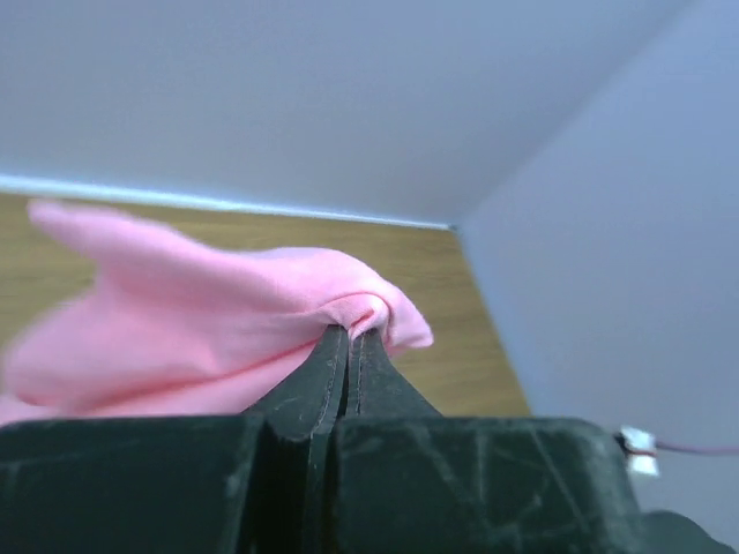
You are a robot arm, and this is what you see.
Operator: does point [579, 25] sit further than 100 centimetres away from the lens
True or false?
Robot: false
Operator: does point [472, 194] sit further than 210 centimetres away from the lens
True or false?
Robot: false
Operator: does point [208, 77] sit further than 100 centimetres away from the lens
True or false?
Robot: false
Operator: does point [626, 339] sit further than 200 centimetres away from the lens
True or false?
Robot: false
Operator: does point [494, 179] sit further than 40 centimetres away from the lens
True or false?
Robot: true
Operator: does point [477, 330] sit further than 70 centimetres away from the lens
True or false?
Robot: true
